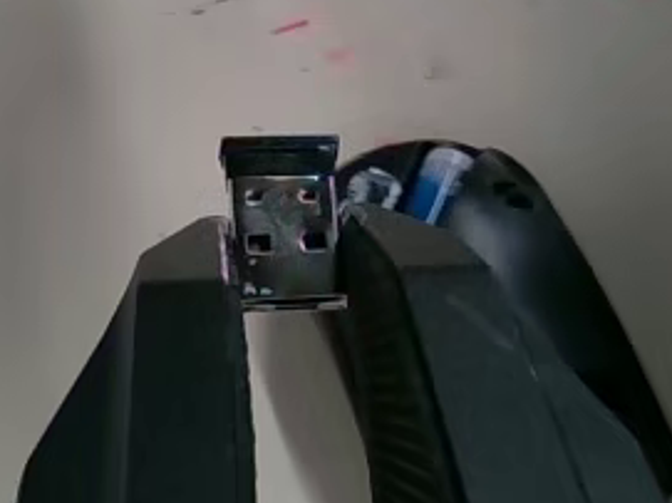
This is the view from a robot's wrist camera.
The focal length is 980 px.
Input: I'd like to know which is nearer the camera: the receiver seen at <278, 221> or the point at <55, 1>.
Output: receiver seen at <278, 221>
Input: I'd like to know which is nearer the camera: the point at <457, 226> or the point at <38, 301>.
Output: point at <457, 226>
Input: I'd like to know which is nearer the camera: the point at <576, 320> or the point at <120, 75>.
Output: point at <576, 320>
Input: how far is the receiver seen at <278, 221> from the point at <1, 338> in real life
Use mm.
Output: 170
